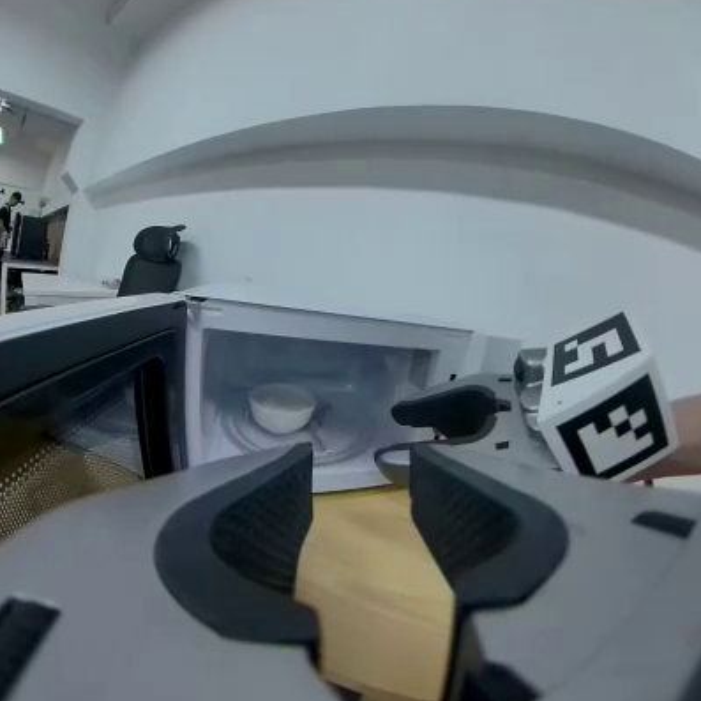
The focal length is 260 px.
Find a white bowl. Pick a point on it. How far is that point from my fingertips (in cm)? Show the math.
Where the fingertips would meet: at (383, 436), depth ≈ 11.0 cm
White bowl: at (281, 407), depth ≈ 36.9 cm
Ahead = object depth - fingertip depth = 36.9 - 11.0 = 25.9 cm
Right of the fingertips ≈ -13.0 cm
Down from the fingertips ≈ 8.3 cm
Straight-line distance = √(ahead² + right² + down²) = √(25.9² + (-13.0)² + 8.3²) = 30.1 cm
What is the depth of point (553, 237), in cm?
58.4
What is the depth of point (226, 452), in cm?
30.7
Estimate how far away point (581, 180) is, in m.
0.545
